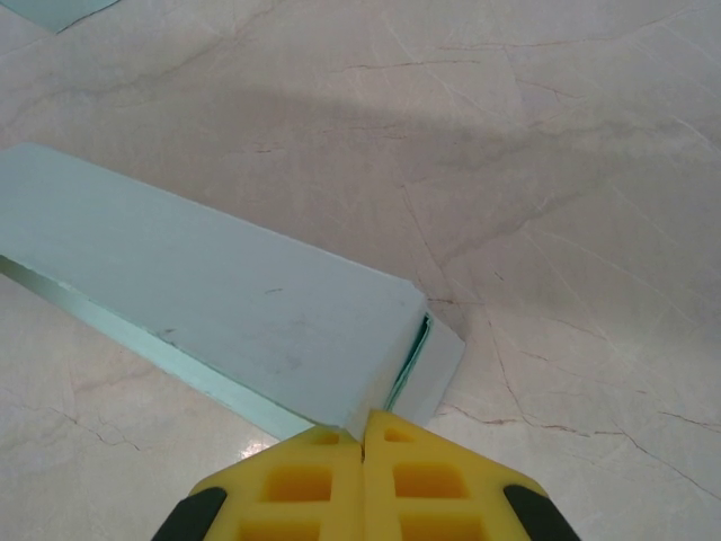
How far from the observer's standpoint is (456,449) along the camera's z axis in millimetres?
74

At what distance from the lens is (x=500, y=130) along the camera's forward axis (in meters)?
0.195

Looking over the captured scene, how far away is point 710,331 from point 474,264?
0.291 feet

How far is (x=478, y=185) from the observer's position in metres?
0.196

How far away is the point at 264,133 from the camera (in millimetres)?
238

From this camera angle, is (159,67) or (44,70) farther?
(44,70)

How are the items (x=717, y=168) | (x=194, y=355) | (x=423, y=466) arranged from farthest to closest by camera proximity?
(x=717, y=168)
(x=194, y=355)
(x=423, y=466)

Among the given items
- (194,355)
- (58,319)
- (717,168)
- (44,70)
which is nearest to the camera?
(194,355)

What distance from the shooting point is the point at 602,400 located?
6.78 inches

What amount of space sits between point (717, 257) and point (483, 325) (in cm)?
8.9

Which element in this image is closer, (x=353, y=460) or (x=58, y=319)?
(x=353, y=460)

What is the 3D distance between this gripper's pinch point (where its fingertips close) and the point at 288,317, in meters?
0.030

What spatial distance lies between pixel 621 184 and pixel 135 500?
29.1 cm

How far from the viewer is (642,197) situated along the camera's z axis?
0.173 meters

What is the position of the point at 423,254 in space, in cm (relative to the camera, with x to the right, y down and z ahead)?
(3.1, -0.8, 20.2)

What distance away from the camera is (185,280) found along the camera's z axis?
10.8 cm

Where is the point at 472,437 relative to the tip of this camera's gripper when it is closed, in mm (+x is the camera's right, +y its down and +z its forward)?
(48, 35, 95)

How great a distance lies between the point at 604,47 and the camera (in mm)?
183

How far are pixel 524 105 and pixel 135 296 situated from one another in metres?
0.172

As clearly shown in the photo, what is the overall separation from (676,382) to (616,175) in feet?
0.272

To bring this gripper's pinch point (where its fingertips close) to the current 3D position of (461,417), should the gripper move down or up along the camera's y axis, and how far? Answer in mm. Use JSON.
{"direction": "down", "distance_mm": 28}

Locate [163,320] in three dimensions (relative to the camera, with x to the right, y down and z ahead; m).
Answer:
(-0.046, 0.012, 0.105)

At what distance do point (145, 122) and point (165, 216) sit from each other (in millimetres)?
180

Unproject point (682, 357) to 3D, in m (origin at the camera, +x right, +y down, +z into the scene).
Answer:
(0.123, 0.032, 0.164)

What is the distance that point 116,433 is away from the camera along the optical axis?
25.4 cm

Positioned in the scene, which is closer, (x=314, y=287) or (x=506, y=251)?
(x=314, y=287)

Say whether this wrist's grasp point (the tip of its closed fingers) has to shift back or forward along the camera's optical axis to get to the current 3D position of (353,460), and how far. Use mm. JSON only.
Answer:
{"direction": "back", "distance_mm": 22}
